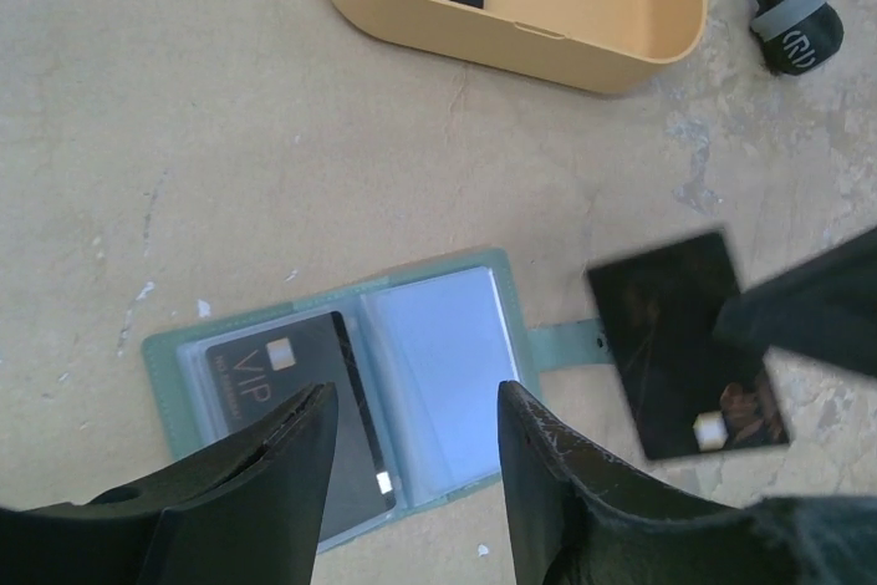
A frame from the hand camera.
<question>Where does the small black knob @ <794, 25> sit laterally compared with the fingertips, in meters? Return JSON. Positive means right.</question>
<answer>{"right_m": 0.213}</answer>
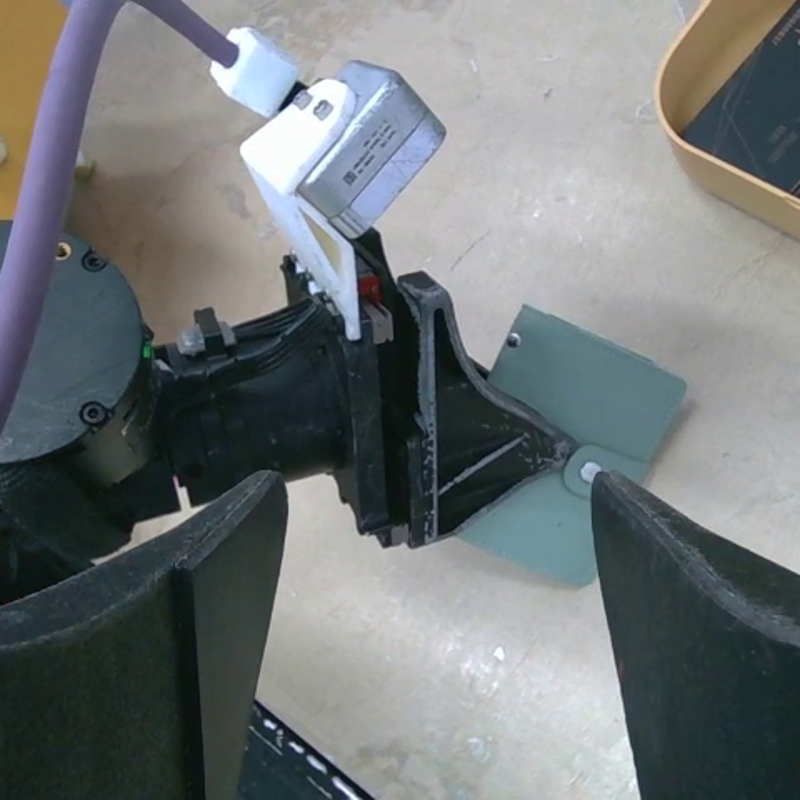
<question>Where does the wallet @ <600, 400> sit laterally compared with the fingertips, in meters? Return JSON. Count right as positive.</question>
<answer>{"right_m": 0.069}</answer>
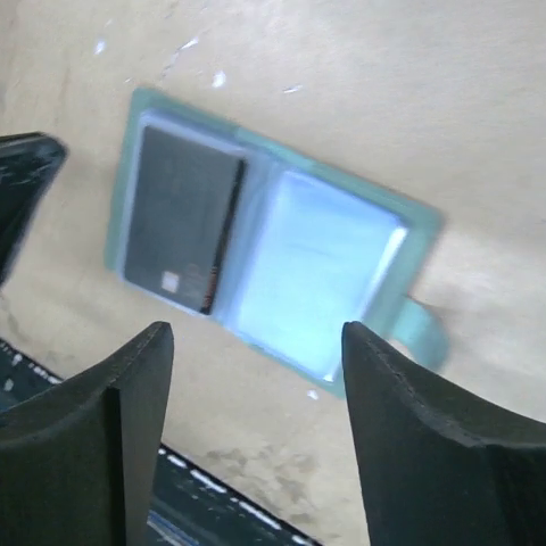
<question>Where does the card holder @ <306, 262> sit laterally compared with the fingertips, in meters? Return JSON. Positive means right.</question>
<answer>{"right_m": 0.023}</answer>
